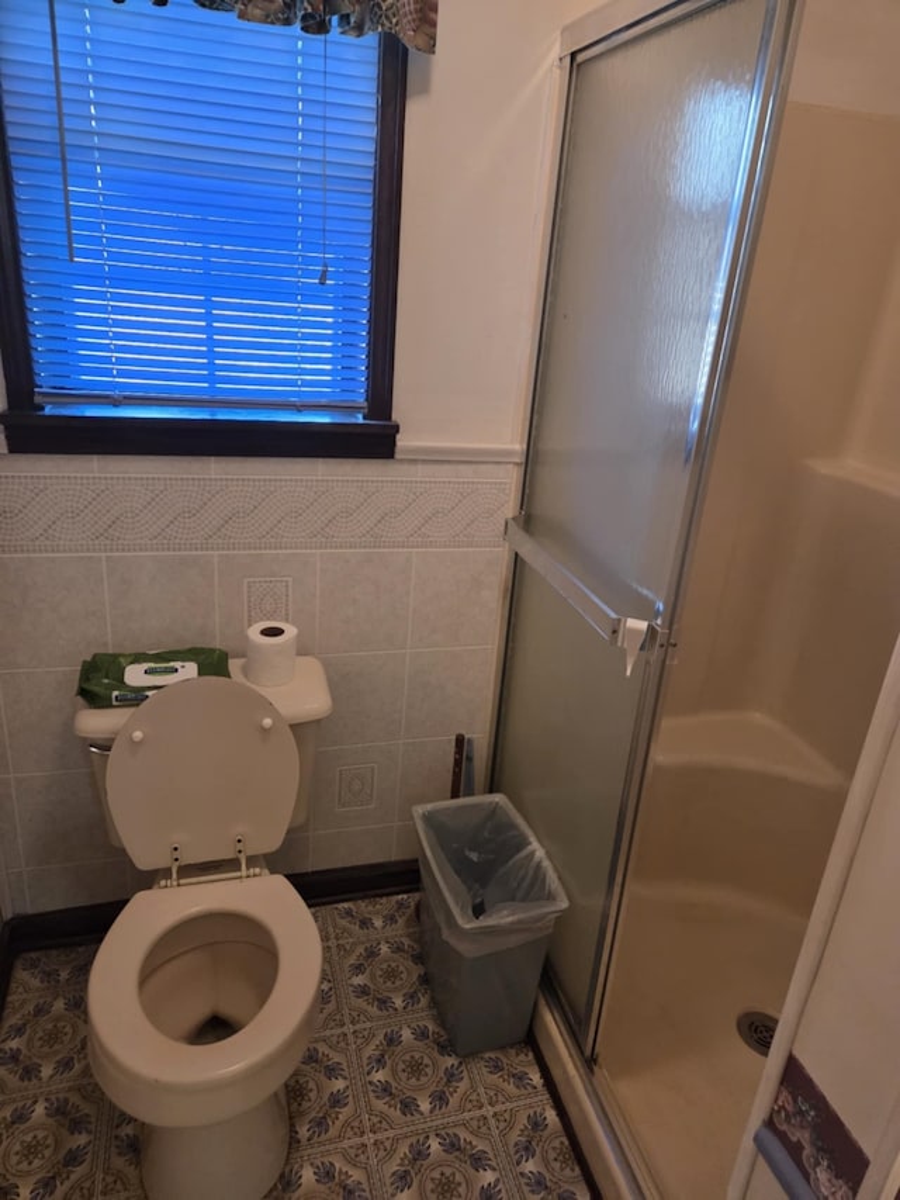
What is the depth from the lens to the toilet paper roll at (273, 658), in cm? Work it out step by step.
Edge pixels: (270, 621), (270, 687)
Actual size across the line of sight ≈ 14.0 cm
Size in the image = 687 − 621 = 66 px
Focal length ≈ 790 px
Depth = focal length × actual size / size in the image = 790 × 14.0 / 66 = 167.6 cm
